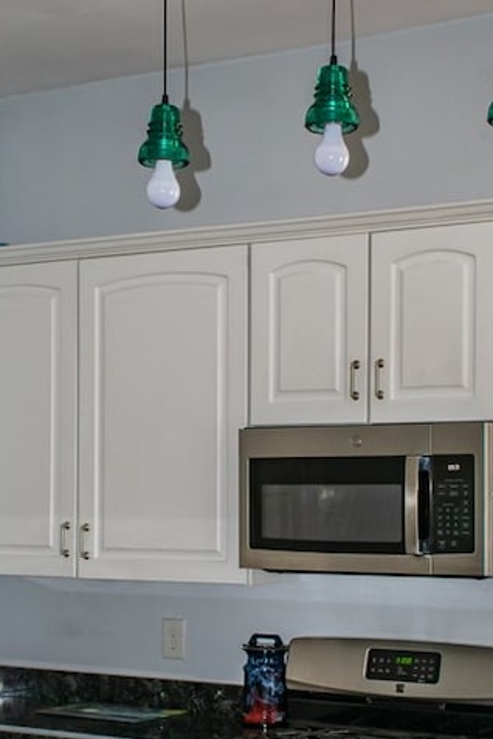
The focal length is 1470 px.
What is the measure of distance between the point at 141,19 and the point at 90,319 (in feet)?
2.79

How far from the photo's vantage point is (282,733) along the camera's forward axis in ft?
12.5

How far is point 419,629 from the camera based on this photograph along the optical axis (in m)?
3.95

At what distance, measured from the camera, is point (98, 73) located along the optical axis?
14.8 feet

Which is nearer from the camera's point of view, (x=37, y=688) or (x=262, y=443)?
(x=262, y=443)

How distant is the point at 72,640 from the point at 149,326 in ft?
3.71

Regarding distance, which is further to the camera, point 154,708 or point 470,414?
point 154,708

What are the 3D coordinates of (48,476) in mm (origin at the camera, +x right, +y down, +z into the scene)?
(-568, 307, 4237)

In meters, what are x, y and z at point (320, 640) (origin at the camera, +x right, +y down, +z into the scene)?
(0.20, 0.74, 4.02)

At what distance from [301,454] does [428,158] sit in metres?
0.91

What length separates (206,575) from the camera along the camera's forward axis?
394 cm

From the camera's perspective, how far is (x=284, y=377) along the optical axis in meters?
3.83

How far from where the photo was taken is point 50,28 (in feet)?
13.2

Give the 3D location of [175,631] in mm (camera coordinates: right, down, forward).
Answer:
(-209, 776, 4364)

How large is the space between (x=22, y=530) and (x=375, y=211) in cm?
141

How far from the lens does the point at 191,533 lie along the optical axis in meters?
3.96

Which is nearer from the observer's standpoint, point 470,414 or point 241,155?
point 470,414

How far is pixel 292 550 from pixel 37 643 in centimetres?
126

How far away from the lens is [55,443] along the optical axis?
423 centimetres

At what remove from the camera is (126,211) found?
4.55 m

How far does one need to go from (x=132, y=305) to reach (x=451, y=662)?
51.1 inches
